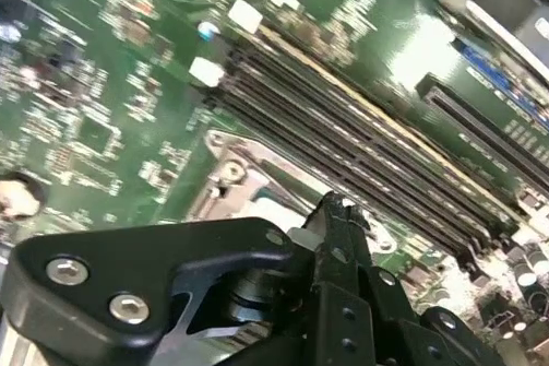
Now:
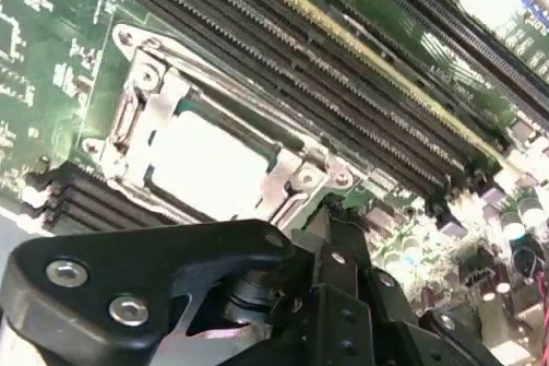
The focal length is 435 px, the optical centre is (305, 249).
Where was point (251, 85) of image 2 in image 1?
[319, 175]
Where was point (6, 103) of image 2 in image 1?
[90, 194]
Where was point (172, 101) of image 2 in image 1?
[250, 189]
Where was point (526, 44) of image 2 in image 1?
[532, 141]
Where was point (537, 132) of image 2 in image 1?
[541, 202]
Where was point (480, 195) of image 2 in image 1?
[506, 253]
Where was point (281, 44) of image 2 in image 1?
[347, 144]
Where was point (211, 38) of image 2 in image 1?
[290, 140]
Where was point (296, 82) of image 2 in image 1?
[356, 171]
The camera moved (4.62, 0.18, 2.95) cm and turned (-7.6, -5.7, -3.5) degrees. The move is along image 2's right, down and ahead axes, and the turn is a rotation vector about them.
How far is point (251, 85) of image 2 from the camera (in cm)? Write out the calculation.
In image 1: (319, 175)
Lens distortion: small
Without the rotation = (319, 175) rotated by (7.6, 5.7, 3.5) degrees = (370, 115)
Parallax in x = 370 - 251 = 119 px
Pixels from centre = 370 - 305 = 65 px
Depth = (focal length * move right - pixels from centre * move ahead) / parallax = (435 * 4.62 - 65 * 2.95) / 119 = (2009.7 - 191.75) / 119 = 1817.95 / 119 = 15.3 cm
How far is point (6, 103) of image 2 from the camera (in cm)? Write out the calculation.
In image 1: (90, 194)
Lens distortion: too large to triangulate
Depth by eye: about 18.0 cm
